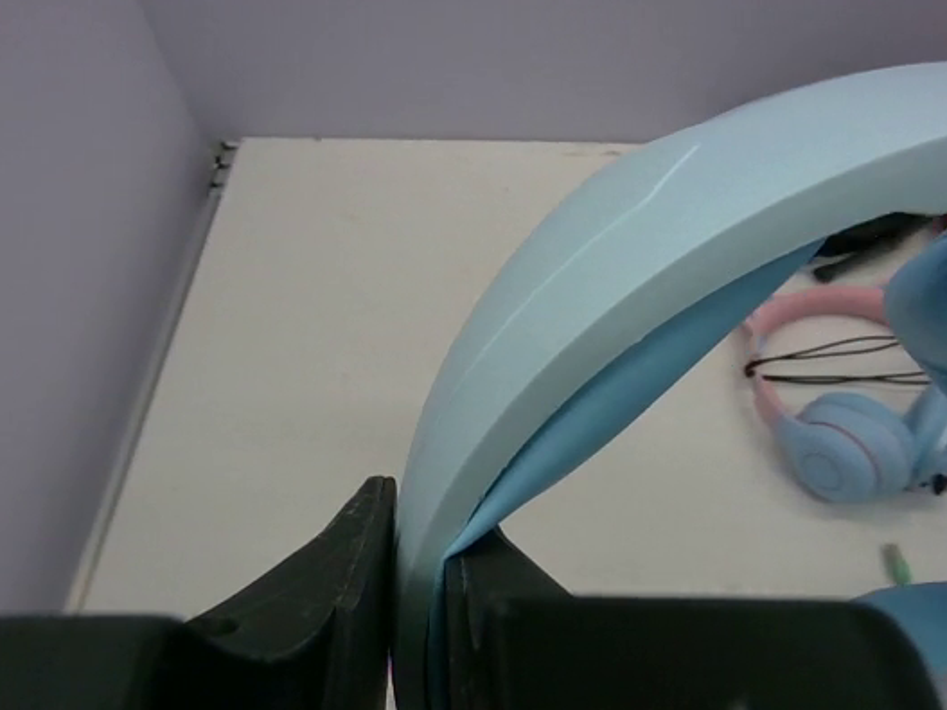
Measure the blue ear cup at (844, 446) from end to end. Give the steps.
Actual size ≈ 7.7 cm
Opposite edges: (829, 398), (861, 500)
Size in the image = sqrt((861 - 829)^2 + (500 - 398)^2) = 107 px
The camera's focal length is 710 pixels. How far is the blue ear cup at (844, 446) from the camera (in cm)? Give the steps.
Distance = focal length * actual size / size in the image = 710 * 7.7 / 107 = 51.1 cm
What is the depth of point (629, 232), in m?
0.088
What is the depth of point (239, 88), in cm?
74.2
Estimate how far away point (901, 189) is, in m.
0.078
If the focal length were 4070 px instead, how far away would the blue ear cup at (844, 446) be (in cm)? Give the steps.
Distance = focal length * actual size / size in the image = 4070 * 7.7 / 107 = 292.9 cm
